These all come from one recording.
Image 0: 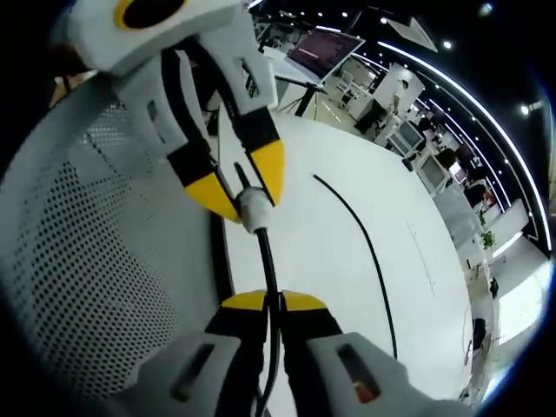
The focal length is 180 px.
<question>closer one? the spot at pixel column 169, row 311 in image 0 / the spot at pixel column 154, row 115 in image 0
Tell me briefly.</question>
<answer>It's the spot at pixel column 154, row 115 in image 0.</answer>
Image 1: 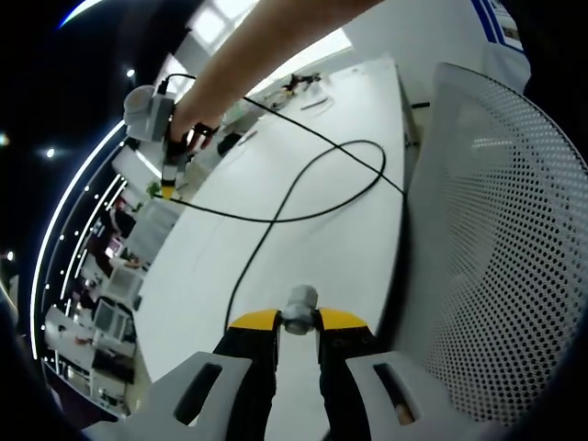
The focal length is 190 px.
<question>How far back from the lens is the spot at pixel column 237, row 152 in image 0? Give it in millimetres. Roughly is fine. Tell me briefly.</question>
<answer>It's roughly 373 mm from the lens.</answer>
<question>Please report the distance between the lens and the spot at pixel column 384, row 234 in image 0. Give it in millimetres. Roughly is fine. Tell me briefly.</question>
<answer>419 mm or so.</answer>
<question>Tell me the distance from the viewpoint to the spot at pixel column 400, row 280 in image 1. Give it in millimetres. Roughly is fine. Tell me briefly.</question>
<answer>236 mm or so.</answer>
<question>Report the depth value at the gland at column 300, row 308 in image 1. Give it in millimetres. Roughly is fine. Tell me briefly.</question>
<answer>110 mm, roughly.</answer>
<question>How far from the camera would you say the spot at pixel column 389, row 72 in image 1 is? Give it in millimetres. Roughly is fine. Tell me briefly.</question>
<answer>That's 774 mm.</answer>
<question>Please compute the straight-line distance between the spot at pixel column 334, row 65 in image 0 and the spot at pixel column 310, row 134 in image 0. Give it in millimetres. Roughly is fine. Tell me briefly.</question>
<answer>I get 266 mm.</answer>
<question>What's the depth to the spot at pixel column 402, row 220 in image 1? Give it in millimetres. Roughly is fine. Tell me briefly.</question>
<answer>Close to 286 mm.</answer>
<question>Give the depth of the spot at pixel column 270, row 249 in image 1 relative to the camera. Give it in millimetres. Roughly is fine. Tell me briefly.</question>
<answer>Depth: 415 mm.</answer>
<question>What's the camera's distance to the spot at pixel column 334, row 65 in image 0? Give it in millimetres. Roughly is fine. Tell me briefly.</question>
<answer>About 442 mm.</answer>
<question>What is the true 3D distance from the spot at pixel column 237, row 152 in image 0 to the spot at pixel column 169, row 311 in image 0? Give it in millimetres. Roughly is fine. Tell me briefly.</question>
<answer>Around 323 mm, point to point.</answer>
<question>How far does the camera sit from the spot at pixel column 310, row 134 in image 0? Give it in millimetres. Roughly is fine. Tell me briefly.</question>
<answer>556 mm or so.</answer>
